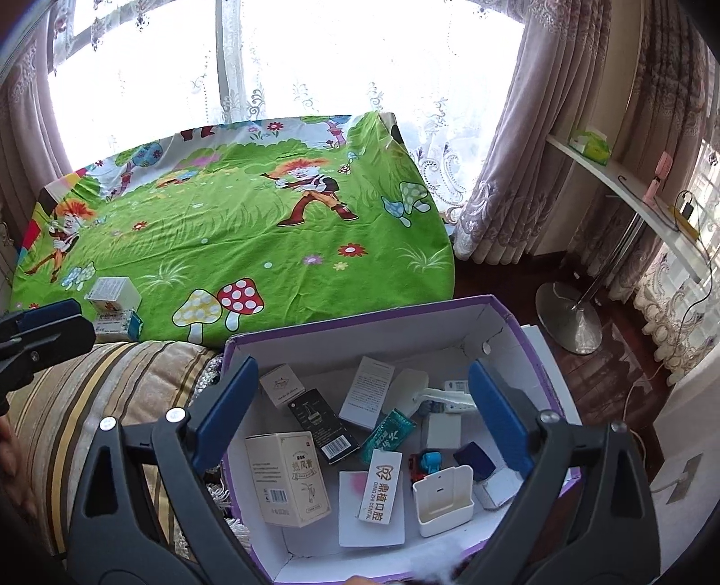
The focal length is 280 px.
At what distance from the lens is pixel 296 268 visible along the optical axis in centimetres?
32.6

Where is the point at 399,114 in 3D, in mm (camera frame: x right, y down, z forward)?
(109, -516, 754)

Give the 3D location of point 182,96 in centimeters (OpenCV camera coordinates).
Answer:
(-54.8, -54.9, 55.7)

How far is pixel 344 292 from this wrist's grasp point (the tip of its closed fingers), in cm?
17.6

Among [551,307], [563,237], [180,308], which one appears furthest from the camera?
[563,237]

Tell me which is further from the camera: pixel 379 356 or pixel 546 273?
pixel 546 273

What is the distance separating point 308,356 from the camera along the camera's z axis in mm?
301

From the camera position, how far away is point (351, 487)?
22.0cm

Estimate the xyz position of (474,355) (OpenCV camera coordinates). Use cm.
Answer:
(15.3, 10.6, 35.4)

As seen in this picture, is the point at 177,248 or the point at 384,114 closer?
the point at 177,248

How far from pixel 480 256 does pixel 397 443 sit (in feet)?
3.275

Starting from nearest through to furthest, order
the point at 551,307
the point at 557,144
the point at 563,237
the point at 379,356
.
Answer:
the point at 379,356 < the point at 557,144 < the point at 551,307 < the point at 563,237

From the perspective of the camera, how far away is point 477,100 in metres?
0.732

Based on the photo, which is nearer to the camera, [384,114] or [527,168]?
[384,114]

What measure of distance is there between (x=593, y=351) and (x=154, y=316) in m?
1.510

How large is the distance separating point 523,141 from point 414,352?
778 mm

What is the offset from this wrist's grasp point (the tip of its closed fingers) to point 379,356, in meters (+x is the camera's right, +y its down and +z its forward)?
(0.017, 0.060, 0.208)

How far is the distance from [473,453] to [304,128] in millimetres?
755

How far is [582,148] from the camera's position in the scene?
59.6 centimetres

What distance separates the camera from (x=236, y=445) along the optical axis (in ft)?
0.646

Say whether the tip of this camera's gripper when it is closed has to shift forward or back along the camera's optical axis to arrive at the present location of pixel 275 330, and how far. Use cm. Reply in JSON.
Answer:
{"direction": "forward", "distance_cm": 12.5}

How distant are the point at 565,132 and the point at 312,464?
42.94 inches

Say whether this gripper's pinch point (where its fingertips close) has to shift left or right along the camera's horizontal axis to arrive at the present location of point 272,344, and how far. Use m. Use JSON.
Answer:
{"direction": "left", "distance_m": 0.095}

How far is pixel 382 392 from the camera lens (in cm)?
29.5

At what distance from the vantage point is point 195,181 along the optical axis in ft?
1.614

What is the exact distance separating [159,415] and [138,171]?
2.343ft

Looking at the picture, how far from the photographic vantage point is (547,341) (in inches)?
38.39
